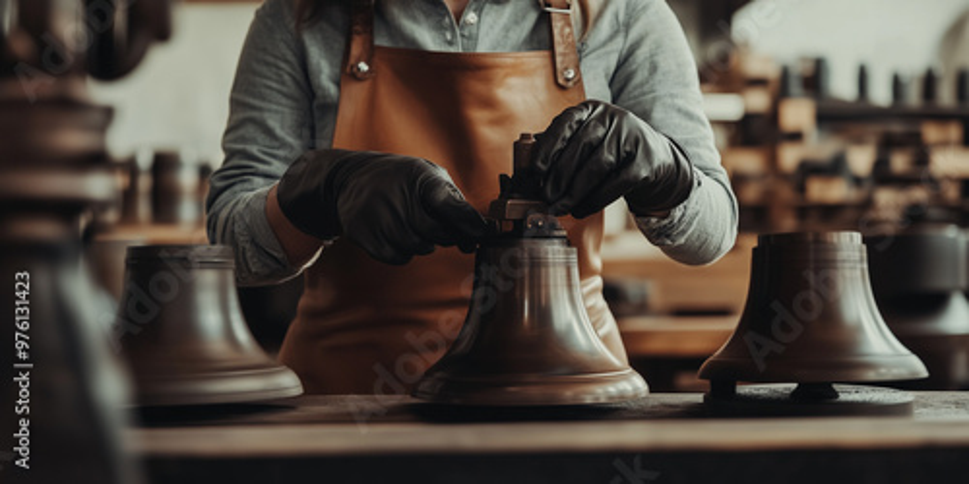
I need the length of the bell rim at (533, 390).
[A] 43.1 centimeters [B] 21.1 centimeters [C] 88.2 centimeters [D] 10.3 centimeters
[B] 21.1 centimeters
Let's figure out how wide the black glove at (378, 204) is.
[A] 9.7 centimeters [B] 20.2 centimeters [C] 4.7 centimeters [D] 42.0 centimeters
[A] 9.7 centimeters
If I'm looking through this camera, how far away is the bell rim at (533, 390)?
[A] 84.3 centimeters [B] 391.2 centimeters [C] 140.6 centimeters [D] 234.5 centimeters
[C] 140.6 centimeters
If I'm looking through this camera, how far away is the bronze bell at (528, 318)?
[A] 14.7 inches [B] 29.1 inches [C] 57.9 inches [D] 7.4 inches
[C] 57.9 inches
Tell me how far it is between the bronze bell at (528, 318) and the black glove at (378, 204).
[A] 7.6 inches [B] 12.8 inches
[A] 7.6 inches
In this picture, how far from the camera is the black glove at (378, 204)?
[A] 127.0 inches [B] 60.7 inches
[B] 60.7 inches
